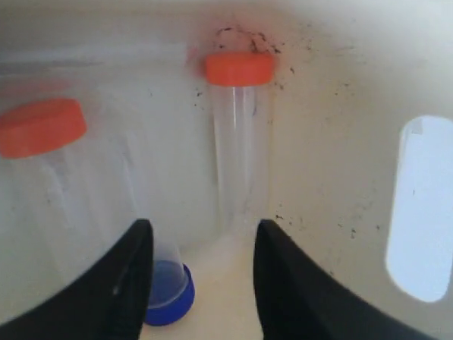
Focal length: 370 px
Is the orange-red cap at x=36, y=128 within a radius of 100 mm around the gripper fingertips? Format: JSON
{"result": true}
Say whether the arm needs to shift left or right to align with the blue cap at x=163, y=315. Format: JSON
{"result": "left"}
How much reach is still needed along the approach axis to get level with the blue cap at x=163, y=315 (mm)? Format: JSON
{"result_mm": 46}
